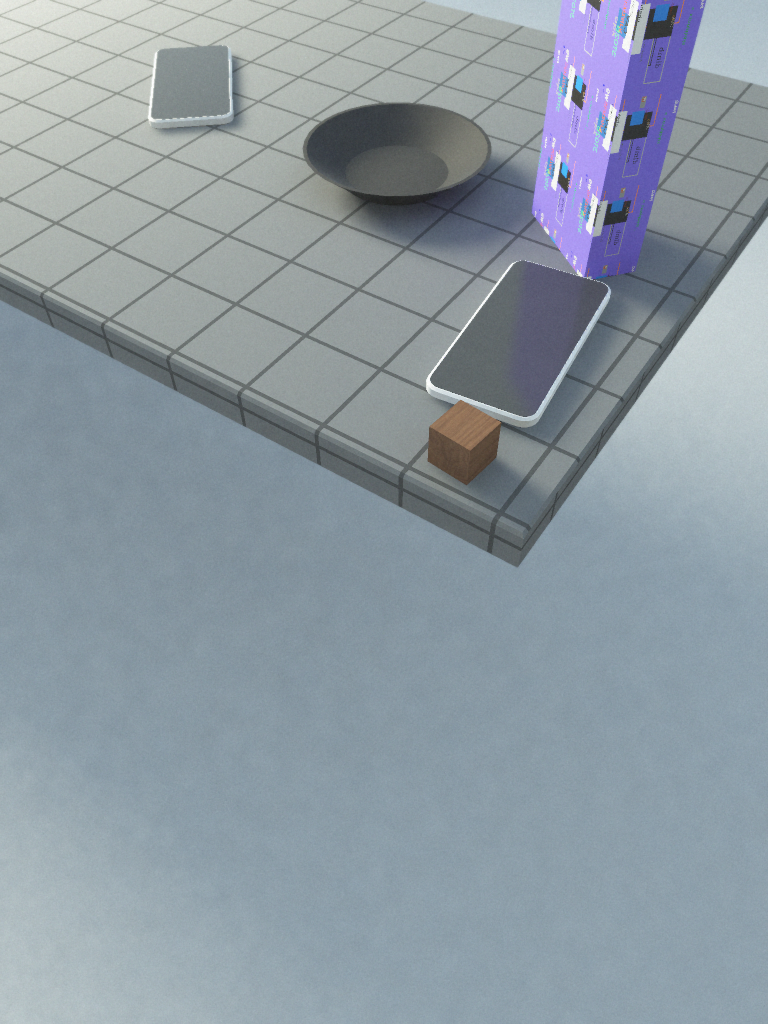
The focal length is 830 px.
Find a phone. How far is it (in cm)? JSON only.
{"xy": [191, 87], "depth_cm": 74.6}
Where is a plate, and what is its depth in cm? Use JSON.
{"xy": [397, 151], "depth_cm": 67.9}
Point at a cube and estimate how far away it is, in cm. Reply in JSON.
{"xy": [463, 441], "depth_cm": 43.9}
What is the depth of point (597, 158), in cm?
51.6
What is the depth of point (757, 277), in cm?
168.2
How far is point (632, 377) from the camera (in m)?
0.510
